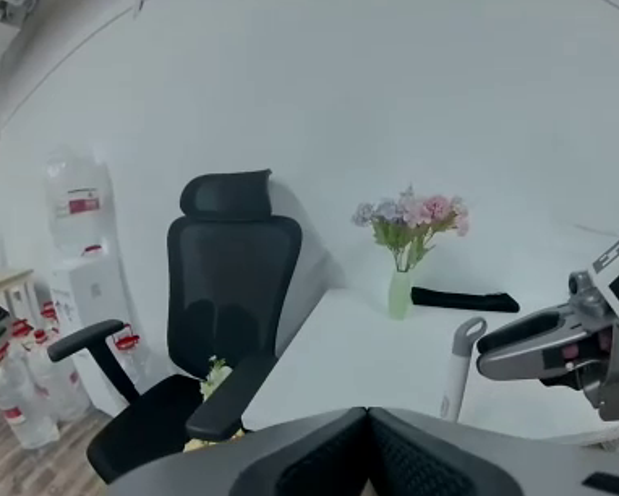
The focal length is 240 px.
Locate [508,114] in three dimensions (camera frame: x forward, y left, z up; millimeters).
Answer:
(571, -580, 450)

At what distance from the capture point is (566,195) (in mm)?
536

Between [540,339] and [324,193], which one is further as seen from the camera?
[324,193]

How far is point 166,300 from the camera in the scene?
42.65 inches

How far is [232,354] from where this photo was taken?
0.744 metres

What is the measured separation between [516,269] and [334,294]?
62.2cm

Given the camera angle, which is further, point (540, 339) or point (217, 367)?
point (217, 367)

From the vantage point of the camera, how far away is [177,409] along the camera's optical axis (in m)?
0.663

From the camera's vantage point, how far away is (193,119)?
0.885m

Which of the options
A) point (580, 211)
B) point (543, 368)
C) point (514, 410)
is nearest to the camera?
point (543, 368)

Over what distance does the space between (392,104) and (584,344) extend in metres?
0.772

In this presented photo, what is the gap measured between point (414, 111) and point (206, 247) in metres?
0.781

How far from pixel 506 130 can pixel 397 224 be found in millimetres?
520

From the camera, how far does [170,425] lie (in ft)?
1.950

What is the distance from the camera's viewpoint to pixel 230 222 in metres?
0.802

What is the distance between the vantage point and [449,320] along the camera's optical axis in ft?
1.797

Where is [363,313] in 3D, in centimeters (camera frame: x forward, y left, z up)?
(61.1, -13.9, -17.1)

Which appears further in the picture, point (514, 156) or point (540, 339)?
point (514, 156)

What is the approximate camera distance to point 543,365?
0.124 meters

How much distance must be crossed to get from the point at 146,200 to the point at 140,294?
0.457 meters

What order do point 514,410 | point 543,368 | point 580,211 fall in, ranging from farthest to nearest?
point 580,211
point 514,410
point 543,368

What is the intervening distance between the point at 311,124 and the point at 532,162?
712 millimetres

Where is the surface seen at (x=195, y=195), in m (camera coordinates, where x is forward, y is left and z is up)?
(0.825, 0.384, 0.181)
